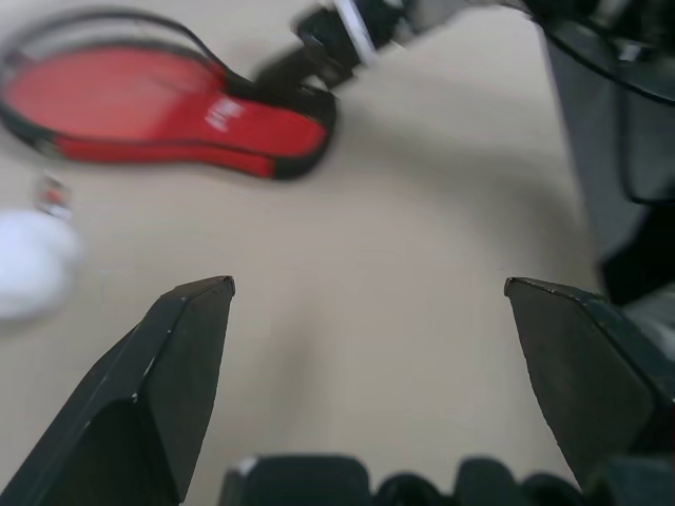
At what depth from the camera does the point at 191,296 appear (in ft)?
0.254

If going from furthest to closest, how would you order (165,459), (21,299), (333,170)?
(333,170), (21,299), (165,459)

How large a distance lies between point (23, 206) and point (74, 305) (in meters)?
0.085

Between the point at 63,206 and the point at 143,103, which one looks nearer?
the point at 63,206

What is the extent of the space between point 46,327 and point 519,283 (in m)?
0.217

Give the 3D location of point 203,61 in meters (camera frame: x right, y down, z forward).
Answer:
(-0.120, -0.175, 0.371)

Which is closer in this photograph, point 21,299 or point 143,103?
point 21,299

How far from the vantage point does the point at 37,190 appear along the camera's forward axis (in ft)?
0.845

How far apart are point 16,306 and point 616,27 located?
353 millimetres

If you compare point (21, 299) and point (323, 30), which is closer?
point (21, 299)

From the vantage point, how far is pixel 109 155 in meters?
0.281

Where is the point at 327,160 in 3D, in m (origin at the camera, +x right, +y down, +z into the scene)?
(-0.007, -0.072, 0.317)

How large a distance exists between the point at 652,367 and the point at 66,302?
0.787ft

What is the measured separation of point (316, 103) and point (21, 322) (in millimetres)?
244

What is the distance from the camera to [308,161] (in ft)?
0.953

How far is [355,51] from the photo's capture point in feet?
0.984

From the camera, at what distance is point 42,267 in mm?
194

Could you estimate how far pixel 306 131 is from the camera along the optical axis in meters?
0.304

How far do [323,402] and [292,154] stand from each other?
171 millimetres

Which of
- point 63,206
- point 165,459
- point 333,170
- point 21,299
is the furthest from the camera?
point 333,170

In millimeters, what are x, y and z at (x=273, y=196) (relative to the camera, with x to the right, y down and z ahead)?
(-43, -41, 285)

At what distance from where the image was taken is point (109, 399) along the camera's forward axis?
0.057 metres

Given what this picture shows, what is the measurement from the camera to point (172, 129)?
29.9 centimetres
